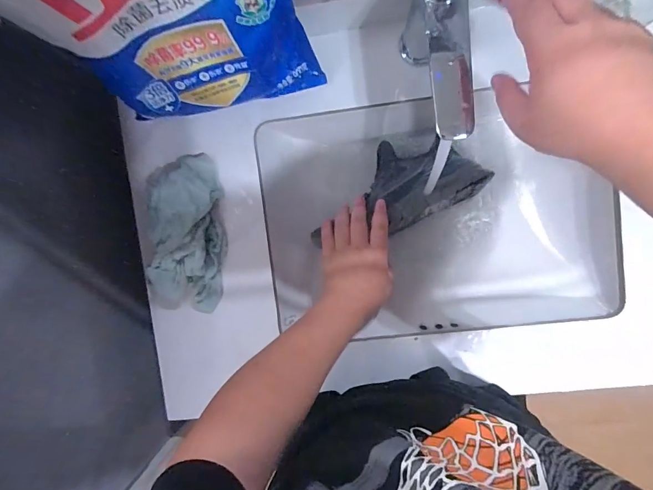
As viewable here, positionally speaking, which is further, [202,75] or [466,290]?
[466,290]

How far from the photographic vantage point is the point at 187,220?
0.416 meters

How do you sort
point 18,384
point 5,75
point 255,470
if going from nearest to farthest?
point 255,470 < point 18,384 < point 5,75

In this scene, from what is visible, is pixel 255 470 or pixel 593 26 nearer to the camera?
pixel 593 26

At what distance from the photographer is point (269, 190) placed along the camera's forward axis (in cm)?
47.2

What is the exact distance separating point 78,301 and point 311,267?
309mm

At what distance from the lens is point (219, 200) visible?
452 mm

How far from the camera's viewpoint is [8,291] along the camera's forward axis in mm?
359

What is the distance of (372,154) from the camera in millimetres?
563

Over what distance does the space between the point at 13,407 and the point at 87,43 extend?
348 mm

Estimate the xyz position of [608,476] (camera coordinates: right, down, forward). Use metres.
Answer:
(0.161, 0.132, 0.201)

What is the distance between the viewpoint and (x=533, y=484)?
22.5 cm

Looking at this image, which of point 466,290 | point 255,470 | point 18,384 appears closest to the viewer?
point 255,470

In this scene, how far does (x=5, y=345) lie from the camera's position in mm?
347

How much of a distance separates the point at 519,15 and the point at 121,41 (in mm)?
330

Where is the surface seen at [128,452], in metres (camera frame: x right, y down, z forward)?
(-0.267, 0.279, 0.478)

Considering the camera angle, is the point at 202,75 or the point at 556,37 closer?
the point at 556,37

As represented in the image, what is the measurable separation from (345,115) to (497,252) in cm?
31.5

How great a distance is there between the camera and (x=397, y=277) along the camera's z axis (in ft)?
1.793

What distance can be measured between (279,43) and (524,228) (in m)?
0.424

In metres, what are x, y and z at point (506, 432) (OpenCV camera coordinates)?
(0.129, 0.134, 0.253)

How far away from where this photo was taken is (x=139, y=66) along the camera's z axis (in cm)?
35.4

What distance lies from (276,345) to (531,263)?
1.295 feet
